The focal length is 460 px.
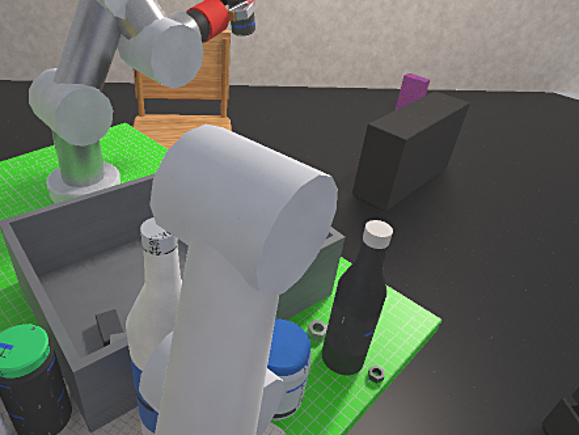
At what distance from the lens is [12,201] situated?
85.6 centimetres

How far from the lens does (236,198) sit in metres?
0.25

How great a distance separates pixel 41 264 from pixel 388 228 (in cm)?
53.0

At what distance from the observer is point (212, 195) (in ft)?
0.84

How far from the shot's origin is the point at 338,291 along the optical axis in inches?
22.69

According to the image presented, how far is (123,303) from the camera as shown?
2.241 feet

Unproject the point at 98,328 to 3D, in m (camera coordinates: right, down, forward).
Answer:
(-0.266, 0.155, 0.624)

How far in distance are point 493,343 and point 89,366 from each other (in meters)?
1.72

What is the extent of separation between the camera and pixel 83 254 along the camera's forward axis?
739mm

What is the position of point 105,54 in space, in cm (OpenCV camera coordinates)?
(-31.6, -28.0, 76.2)

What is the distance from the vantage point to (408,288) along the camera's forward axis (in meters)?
2.03

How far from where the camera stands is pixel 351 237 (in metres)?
2.27

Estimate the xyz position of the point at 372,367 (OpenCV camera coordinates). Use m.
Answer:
(0.111, 0.204, 0.643)

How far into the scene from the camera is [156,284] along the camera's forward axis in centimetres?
39.0
